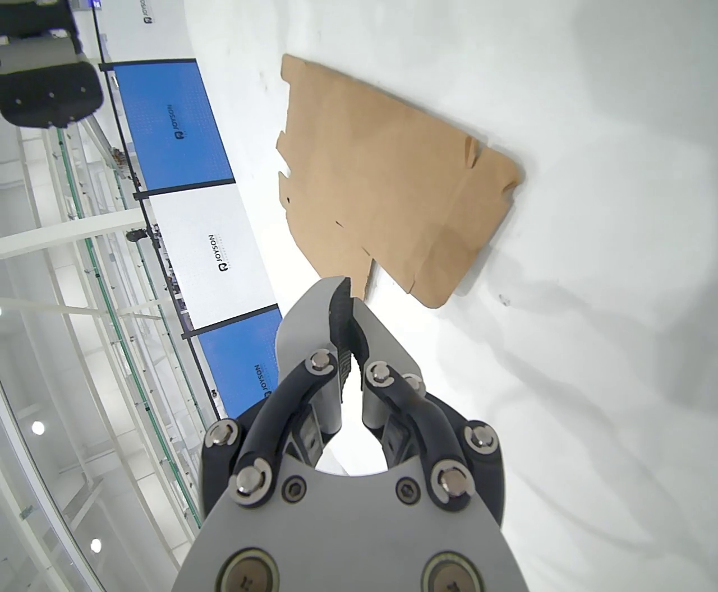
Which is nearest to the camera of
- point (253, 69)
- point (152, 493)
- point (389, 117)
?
point (389, 117)

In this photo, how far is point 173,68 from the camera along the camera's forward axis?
2.678 meters

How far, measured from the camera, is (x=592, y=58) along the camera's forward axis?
0.067m

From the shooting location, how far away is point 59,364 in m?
3.926

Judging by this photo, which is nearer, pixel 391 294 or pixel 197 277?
pixel 391 294

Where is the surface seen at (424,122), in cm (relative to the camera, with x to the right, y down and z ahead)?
(3.5, -8.4, 12.2)

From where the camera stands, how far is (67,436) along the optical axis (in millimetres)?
3668

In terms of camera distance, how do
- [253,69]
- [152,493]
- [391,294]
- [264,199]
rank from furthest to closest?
[152,493] > [264,199] > [253,69] > [391,294]

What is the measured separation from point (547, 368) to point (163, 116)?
12.372 feet

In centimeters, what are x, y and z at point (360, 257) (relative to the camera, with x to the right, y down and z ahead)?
(0.9, -3.4, 20.2)

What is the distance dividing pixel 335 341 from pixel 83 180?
6.934 m

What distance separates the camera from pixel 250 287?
2.902 m

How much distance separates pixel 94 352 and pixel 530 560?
6354 millimetres

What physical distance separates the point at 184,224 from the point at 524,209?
125.78 inches

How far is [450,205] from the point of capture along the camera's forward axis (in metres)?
0.124

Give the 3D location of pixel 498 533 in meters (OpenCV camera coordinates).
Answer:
(0.031, 0.047, 0.052)

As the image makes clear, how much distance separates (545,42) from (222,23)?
435 millimetres

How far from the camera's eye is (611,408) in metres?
0.092

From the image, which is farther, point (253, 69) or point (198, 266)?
point (198, 266)

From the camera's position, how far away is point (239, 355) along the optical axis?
279.9 centimetres

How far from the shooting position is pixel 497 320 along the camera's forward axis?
124mm

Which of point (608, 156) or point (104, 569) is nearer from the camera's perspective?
point (608, 156)

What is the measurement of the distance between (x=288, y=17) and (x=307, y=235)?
174mm
